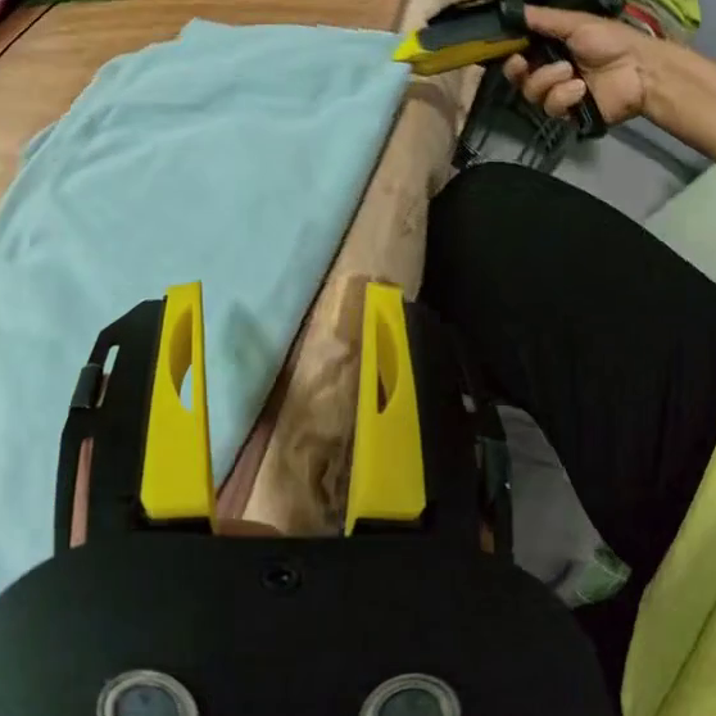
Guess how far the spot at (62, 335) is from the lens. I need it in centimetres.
24 cm.
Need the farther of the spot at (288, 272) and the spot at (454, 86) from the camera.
The spot at (454, 86).
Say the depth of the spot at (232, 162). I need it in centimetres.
27 cm.
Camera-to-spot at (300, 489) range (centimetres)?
26 cm.
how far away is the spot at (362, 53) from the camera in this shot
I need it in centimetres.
28 cm.
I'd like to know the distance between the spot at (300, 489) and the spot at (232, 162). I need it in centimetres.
28 cm.
